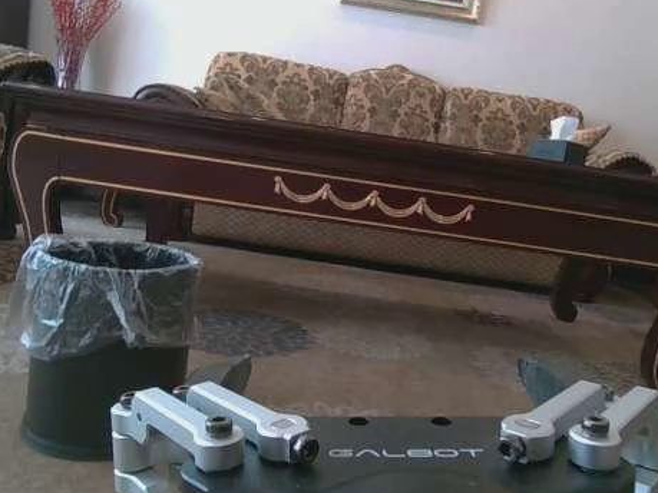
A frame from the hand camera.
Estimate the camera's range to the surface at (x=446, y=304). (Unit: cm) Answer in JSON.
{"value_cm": 197.4}
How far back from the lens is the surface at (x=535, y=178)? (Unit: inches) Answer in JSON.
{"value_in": 48.1}
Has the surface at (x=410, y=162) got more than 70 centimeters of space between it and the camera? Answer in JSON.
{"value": true}
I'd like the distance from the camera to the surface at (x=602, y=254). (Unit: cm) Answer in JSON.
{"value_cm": 124.8}
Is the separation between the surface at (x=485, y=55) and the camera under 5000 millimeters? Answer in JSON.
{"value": true}
